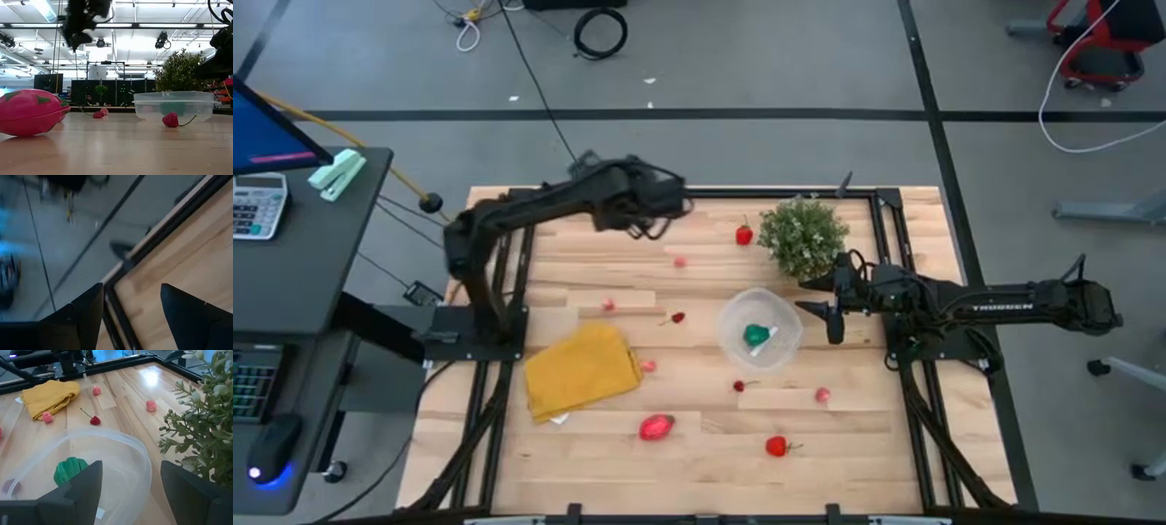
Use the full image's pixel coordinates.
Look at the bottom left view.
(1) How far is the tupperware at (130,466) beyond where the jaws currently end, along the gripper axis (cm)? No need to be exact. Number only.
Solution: 13
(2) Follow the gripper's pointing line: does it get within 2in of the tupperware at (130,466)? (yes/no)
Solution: no
